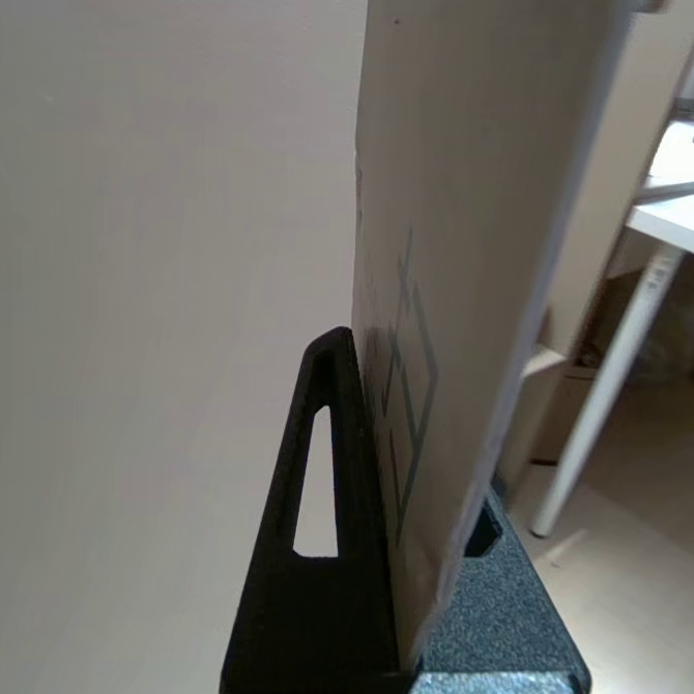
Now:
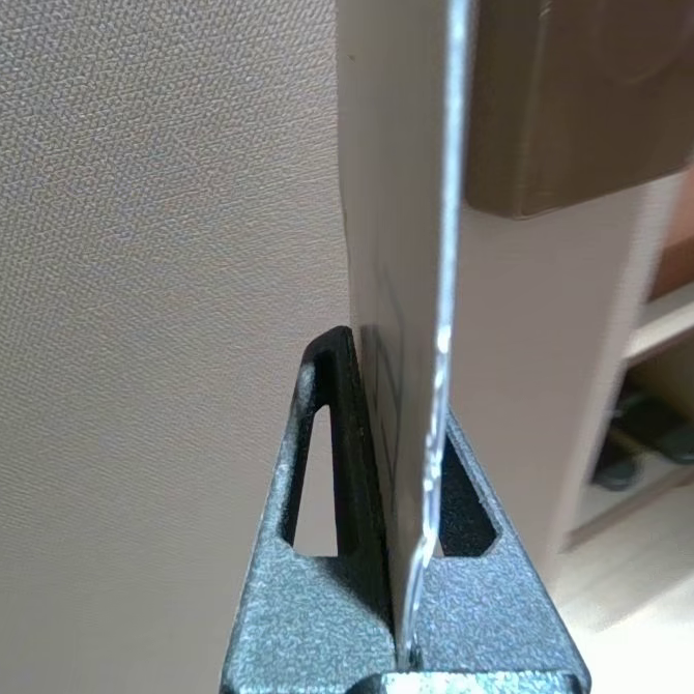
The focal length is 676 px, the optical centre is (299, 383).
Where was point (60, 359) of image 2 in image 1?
[295, 261]
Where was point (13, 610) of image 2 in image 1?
[212, 412]
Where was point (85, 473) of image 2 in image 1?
[276, 329]
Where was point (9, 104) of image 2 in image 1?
[328, 145]
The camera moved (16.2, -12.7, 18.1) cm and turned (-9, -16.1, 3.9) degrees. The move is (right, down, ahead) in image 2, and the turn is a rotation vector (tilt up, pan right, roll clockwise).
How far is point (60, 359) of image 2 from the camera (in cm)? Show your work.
Match in image 1: (295, 261)
Lens distortion: small
With the camera's turn undone = (295, 261) rotated by (9, 16.1, -3.9) degrees = (481, 133)
Shift in x = 481 − 60 = 421 px
Pixels from centre = 481 − 299 = 182 px
Depth = (focal length × move right − pixels from centre × move ahead) ÷ shift = (676 × 16.2 − 182 × 18.1) ÷ 421 = (10951.2 − 3294.2) ÷ 421 = 7657 ÷ 421 = 18.2 cm
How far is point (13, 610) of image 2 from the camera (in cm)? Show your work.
Match in image 1: (212, 412)
Lens distortion: small
With the camera's turn undone = (212, 412) rotated by (9, 16.1, -3.9) degrees = (402, 304)
Shift in x = 402 − 13 = 389 px
Pixels from centre = 402 − 299 = 103 px
Depth = (focal length × move right − pixels from centre × move ahead) ÷ shift = (676 × 16.2 − 103 × 18.1) ÷ 389 = (10951.2 − 1864.3) ÷ 389 = 9086.9 ÷ 389 = 23.4 cm
